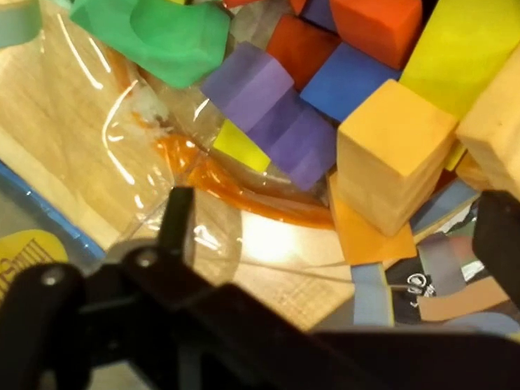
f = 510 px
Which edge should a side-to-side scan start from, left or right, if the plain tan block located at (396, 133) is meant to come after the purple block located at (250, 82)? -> Left.
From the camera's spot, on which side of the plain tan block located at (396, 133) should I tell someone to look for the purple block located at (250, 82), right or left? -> Left.
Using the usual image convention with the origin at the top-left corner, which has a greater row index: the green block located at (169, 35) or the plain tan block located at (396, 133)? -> The plain tan block.
